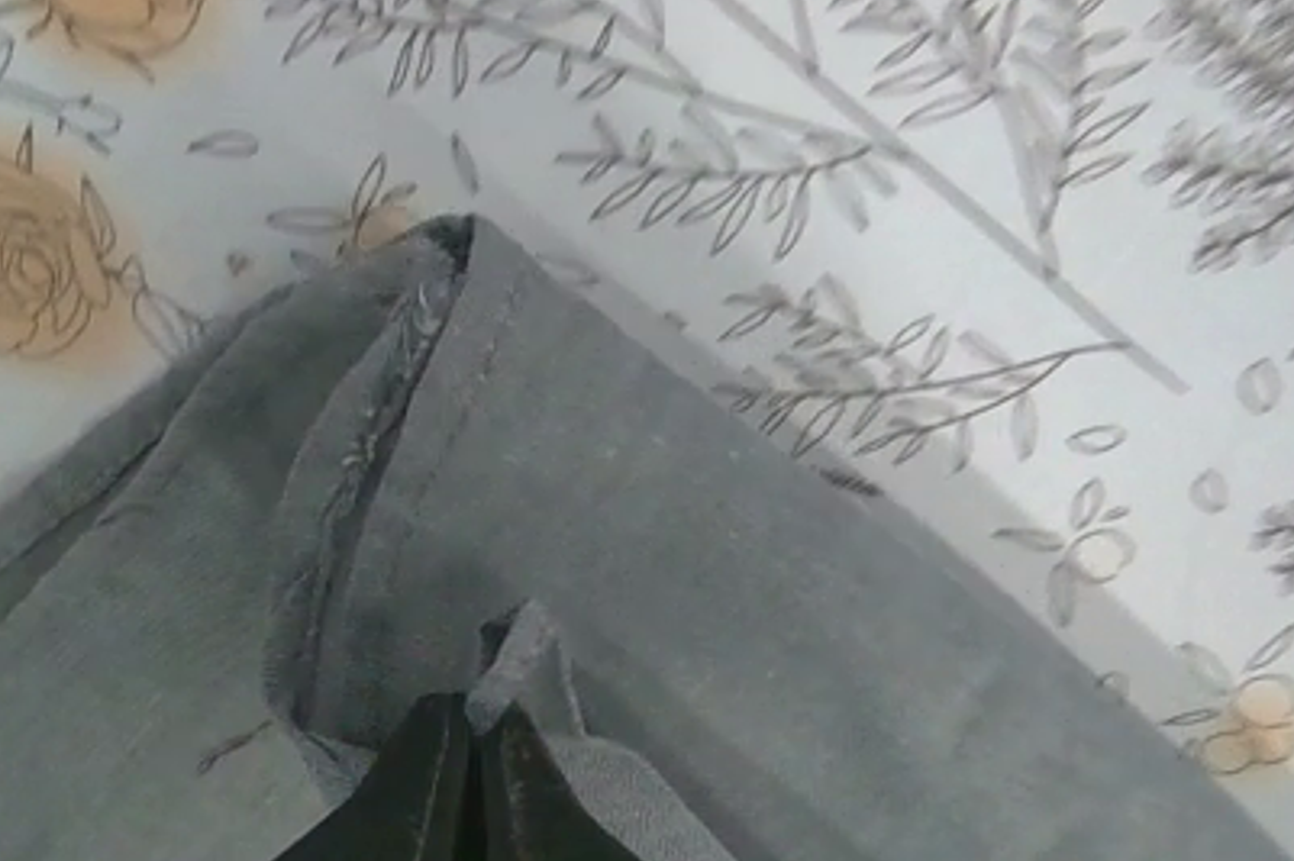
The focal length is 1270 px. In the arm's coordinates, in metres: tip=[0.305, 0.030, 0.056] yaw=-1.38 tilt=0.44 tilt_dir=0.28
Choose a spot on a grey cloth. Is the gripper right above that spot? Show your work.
Grey cloth: pixel (421, 478)
Spot straight below the gripper: (486, 611)
Offset right in the image ≈ -0.009 m
Offset up in the image ≈ 0.020 m
Image right, in the arm's axes = (cos(yaw), sin(yaw)) = (cos(-1.38), sin(-1.38)) = (0.190, -0.982)
Image up, in the arm's axes = (-sin(yaw), cos(yaw)) = (0.982, 0.190)
Move = offset right · image right + offset up · image up = -0.009 · (0.190, -0.982) + 0.020 · (0.982, 0.190) = (0.018, 0.013) m
Target = tip + move = (0.305, 0.030) + (0.018, 0.013) = (0.323, 0.043) m
Distance to move = √(0.018² + 0.013²) = 0.022 m
Lined up (within 0.02 m)? 0.022 ≥ 0.02, so no
